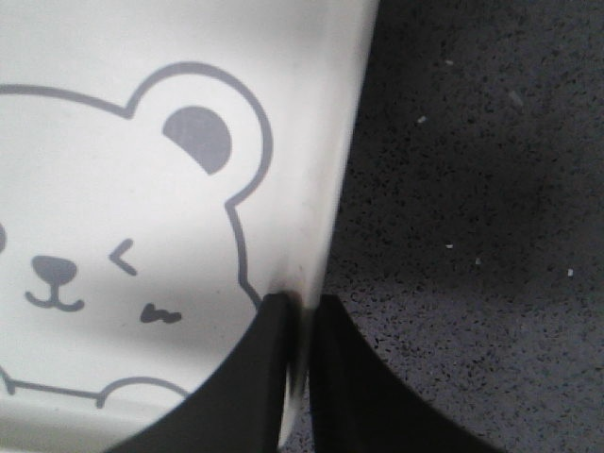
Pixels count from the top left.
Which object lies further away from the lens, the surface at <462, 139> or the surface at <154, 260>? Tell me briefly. the surface at <462, 139>
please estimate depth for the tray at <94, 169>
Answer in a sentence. It's roughly 12.3 cm from the lens.
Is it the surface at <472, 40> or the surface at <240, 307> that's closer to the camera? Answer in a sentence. That would be the surface at <240, 307>.
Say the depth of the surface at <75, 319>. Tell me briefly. Close to 13.6 cm.
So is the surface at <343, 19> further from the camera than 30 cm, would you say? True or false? false
